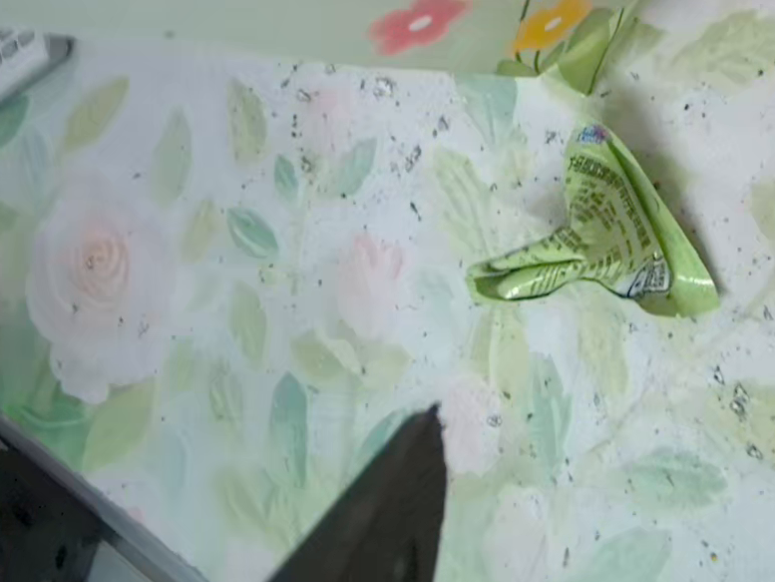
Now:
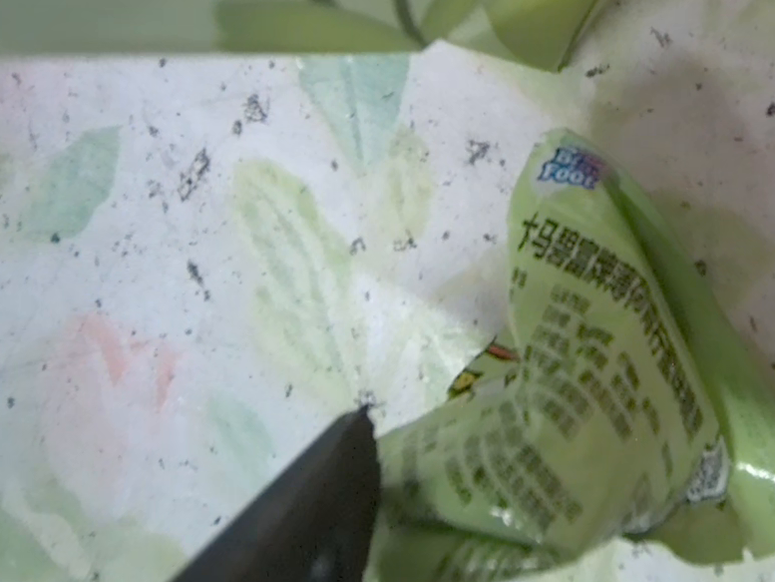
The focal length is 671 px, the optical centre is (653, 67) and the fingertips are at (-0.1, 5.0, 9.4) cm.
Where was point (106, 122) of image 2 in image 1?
[369, 135]
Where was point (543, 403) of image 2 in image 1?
[578, 215]
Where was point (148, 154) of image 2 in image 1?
[390, 149]
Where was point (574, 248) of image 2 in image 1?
[591, 165]
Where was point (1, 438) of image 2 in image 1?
[315, 302]
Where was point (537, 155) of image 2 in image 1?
[576, 131]
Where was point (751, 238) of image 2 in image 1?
[679, 169]
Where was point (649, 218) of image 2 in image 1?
[627, 156]
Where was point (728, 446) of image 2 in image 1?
[670, 267]
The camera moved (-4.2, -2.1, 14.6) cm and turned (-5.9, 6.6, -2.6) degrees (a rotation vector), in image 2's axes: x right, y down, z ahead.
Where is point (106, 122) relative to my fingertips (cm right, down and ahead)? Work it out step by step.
In image 1: (369, 135)
Lens distortion: small
With the camera's turn undone = (369, 135) rotated by (5.9, -6.6, 2.6) degrees = (273, 52)
Shift in x = 273 − 106 = 167 px
Pixels from centre = 273 − 653 = -380 px
Depth = (focal length × move right − pixels from centre × move ahead) / shift = (671 × (-4.2) − (-380) × 14.6) / 167 = (-2818.2 − (-5548)) / 167 = 2729.8 / 167 = 16.3 cm
Right of the camera = (x − centre x) × depth / focal length = (106 − 653) × 16.3 / 671 = -13.3 cm
Down from the camera = (y − centre y) × depth / focal length = (122 − 67) × 16.3 / 671 = 1.3 cm
Offset = (right, down, depth) − fingertips = (-13.3, 1.3, 16.3) − (-0.1, 5.0, 9.4) = (-13.2, -3.7, 6.9) cm
Would the fingertips close on that exact spot? no
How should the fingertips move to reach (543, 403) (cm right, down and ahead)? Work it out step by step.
In image 1: (578, 215)
Lens distortion: small
With the camera's turn undone = (578, 215) rotated by (5.9, -6.6, 2.6) degrees = (495, 141)
Shift in y = 141 − 403 = -262 px
Pixels from centre = 141 − 67 = 74 px
Depth = (focal length × move down − pixels from centre × move ahead) / shift = (671 × (-2.1) − 74 × 14.6) / (-262) = (-1409.1 − 1080.4) / (-262) = -2489.5 / (-262) = 9.5 cm
Right of the camera ≈ -1.6 cm
Down from the camera ≈ 4.4 cm
Offset = (right, down, depth) − fingertips = (-1.6, 4.4, 9.5) − (-0.1, 5.0, 9.4) = (-1.5, -0.6, 0.1) cm
Would the fingertips close on that exact spot? yes
